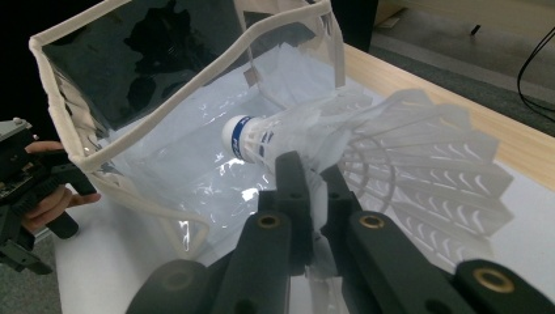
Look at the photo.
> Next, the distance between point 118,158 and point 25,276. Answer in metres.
1.123 m
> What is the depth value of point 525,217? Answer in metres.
0.293 m
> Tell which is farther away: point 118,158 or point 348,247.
point 118,158
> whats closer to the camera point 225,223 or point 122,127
point 225,223
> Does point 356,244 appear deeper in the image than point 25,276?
nope
